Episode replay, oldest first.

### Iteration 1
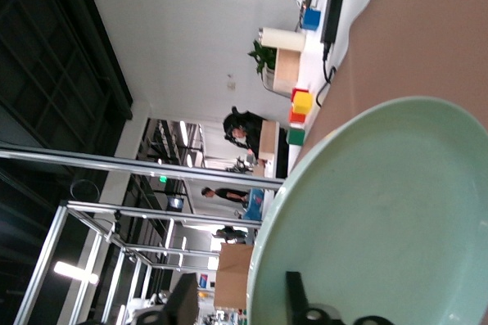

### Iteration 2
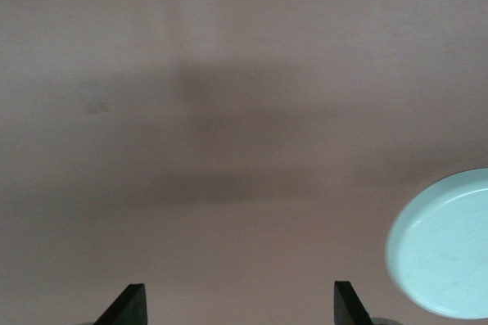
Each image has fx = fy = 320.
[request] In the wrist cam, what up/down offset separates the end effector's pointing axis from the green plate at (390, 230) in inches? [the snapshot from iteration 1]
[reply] up: 1.0 inches
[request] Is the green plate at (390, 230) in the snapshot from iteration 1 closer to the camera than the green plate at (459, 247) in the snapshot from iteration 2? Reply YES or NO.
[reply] YES
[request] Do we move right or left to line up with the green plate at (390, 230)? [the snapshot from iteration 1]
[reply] right
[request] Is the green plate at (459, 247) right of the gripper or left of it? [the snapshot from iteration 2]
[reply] right
